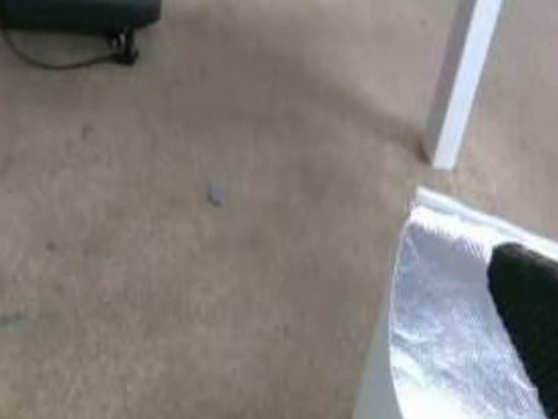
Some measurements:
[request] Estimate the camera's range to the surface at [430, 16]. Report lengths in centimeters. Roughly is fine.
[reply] I'd say 124 cm.
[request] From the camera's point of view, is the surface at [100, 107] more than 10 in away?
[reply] yes
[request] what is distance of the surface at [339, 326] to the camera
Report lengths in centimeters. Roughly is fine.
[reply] That's 65 cm.
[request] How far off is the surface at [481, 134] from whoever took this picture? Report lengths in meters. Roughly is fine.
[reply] About 0.96 m from the camera.
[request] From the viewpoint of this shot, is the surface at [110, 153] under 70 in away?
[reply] yes
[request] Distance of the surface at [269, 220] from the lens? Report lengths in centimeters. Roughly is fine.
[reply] Close to 76 cm.
